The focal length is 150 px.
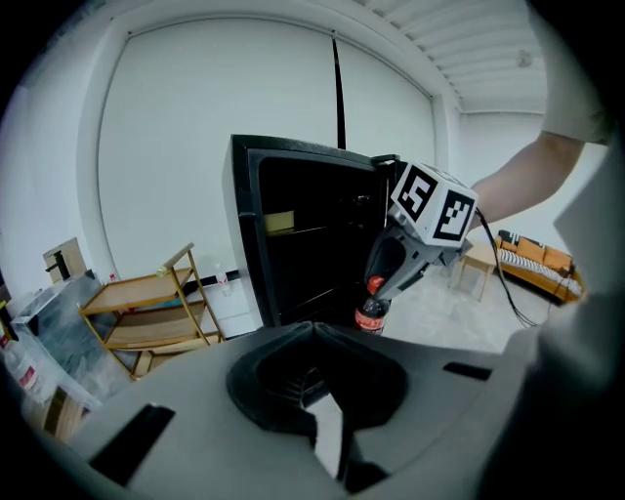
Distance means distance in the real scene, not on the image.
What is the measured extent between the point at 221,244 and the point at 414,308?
1.765m

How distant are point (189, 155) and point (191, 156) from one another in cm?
1.4

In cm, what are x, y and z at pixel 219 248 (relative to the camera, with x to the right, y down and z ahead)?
(-63.5, -0.9, 90.9)

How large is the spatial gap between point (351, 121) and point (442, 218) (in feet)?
4.521

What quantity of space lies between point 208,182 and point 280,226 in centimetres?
74.3

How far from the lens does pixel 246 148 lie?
0.570ft

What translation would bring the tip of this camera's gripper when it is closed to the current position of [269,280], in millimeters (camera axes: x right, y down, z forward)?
(-84, 1, 139)

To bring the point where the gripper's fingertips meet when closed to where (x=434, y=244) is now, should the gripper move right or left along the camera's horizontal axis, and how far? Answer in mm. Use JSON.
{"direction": "right", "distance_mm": 121}

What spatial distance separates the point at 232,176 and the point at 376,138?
5.012 feet

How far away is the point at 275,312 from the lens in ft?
0.903

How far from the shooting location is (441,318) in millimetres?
1039

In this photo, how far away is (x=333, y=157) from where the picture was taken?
0.261 m

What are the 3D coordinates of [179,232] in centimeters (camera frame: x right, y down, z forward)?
(-85.6, -11.0, 75.7)

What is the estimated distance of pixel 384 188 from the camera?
383 mm

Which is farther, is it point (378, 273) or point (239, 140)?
point (378, 273)

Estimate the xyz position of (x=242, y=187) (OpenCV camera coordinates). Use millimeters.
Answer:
(-99, -89, 188)

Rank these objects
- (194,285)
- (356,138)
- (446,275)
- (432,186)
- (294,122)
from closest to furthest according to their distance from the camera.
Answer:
(432,186) < (294,122) < (194,285) < (356,138) < (446,275)

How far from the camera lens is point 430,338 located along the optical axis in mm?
895

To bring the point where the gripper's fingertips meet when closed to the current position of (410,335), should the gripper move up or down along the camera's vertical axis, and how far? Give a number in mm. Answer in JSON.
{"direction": "down", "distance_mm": 635}

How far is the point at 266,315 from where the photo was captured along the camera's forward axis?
0.871 feet

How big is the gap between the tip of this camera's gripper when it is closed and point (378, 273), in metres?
0.174

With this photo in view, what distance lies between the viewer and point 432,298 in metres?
1.323

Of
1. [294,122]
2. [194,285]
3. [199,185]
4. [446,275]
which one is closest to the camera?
[199,185]

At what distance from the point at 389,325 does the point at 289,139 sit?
138.7 centimetres

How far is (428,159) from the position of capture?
1.576 m

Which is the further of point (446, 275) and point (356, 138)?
point (446, 275)

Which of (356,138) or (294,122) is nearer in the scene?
(294,122)
